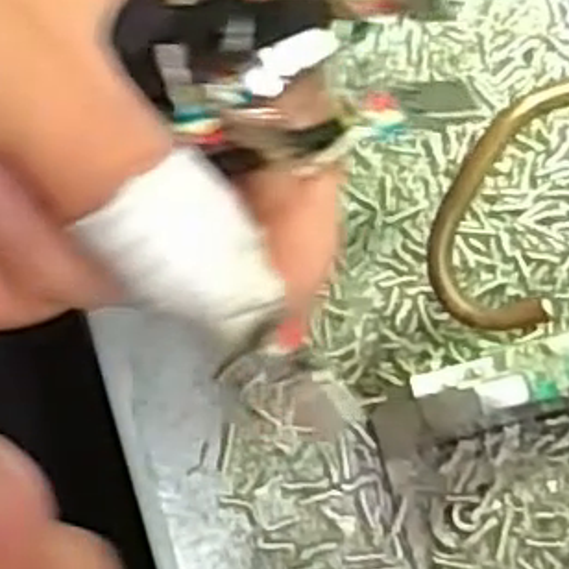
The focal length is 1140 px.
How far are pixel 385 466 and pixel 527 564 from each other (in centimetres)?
3.3

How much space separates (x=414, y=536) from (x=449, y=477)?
1.4 centimetres

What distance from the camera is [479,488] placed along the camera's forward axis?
0.712 feet

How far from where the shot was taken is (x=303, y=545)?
218 mm

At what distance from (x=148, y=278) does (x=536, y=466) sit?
0.294 feet

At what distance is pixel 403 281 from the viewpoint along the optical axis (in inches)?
9.29

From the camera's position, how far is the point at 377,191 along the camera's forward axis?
242mm

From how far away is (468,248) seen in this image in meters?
0.24

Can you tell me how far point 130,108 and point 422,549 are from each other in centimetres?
10.4

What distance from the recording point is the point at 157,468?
22.1cm

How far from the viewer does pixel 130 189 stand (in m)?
0.17

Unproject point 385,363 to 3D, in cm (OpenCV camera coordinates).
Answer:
(2.0, 1.6, 22.8)

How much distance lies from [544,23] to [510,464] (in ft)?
0.34

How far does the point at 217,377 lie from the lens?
22.7 centimetres

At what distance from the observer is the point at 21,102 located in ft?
0.55

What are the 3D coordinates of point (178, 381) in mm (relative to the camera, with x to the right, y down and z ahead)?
(-21, 19, 227)

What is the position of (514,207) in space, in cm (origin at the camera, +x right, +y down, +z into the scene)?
(4.9, -1.6, 24.3)
